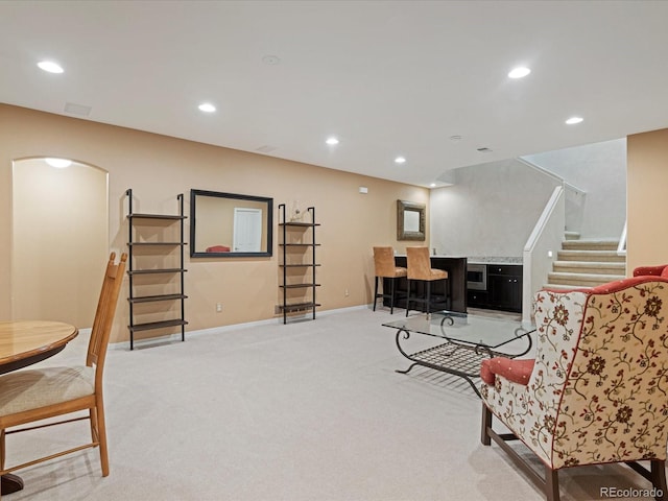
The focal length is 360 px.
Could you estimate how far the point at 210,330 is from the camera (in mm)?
4793

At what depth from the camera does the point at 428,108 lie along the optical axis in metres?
3.58

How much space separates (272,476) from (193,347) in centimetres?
269

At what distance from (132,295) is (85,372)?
2.43m

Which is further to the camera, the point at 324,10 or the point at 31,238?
the point at 31,238

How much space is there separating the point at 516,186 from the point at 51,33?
23.7 ft

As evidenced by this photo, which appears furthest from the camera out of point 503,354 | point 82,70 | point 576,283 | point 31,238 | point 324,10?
point 576,283

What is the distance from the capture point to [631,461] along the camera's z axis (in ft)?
5.49

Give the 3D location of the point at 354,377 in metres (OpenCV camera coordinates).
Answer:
(0.18, 1.11, 3.20)

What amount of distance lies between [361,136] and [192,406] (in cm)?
344

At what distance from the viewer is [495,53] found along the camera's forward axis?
2.56m

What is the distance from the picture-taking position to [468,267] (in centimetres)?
681

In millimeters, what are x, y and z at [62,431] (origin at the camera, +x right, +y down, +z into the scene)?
(-1703, 1135, 2281)

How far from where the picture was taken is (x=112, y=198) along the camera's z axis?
4.09 m

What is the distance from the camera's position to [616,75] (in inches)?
113

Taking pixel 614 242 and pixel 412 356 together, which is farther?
pixel 614 242

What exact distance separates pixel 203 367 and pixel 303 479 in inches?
78.4

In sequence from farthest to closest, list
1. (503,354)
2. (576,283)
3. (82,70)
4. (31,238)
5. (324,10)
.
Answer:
(576,283)
(31,238)
(503,354)
(82,70)
(324,10)

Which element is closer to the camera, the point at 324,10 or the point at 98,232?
the point at 324,10

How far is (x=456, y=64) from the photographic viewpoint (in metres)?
2.71

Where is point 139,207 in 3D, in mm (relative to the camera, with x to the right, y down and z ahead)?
(-2285, -508, 4273)

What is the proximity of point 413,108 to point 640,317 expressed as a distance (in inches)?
110

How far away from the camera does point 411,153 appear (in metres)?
5.34
